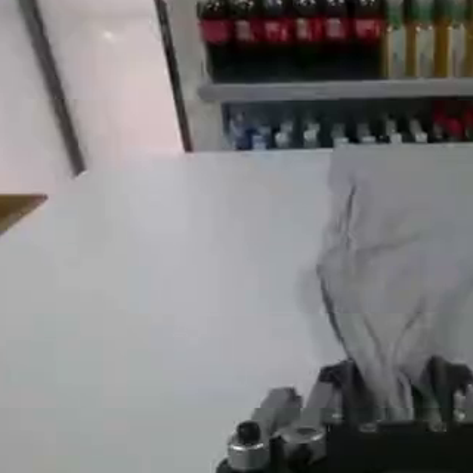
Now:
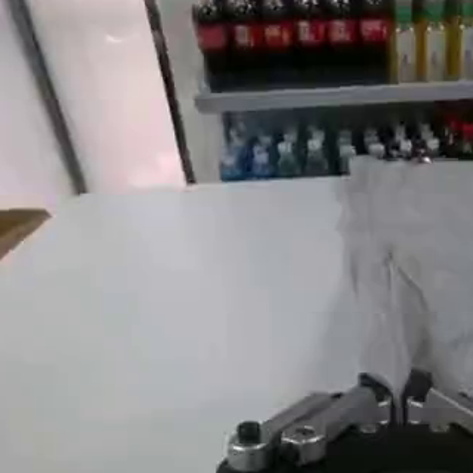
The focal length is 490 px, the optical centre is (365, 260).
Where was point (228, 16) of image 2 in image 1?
[230, 12]
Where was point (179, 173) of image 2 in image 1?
[178, 163]
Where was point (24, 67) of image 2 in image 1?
[30, 55]
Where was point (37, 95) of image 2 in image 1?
[42, 83]
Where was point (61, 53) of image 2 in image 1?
[66, 44]
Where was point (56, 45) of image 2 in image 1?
[62, 35]
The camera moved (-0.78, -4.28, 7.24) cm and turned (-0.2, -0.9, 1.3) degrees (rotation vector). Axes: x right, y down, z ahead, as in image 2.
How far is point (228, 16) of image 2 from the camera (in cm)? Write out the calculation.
Match in image 1: (230, 12)
Lens distortion: small
Corrected for the turn = (230, 12) rotated by (0.2, 0.9, -1.3) degrees = (232, 14)
Disparity in x = 232 - 228 = 4 px, too small to triangulate
Depth ~ 106.0 cm
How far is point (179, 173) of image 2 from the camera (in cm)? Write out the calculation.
Match in image 1: (178, 163)
Lens distortion: small
Corrected for the turn = (178, 163) rotated by (0.2, 0.9, -1.3) degrees = (184, 166)
Disparity in y = 166 - 173 = -7 px, too small to triangulate
Depth ~ 185.5 cm
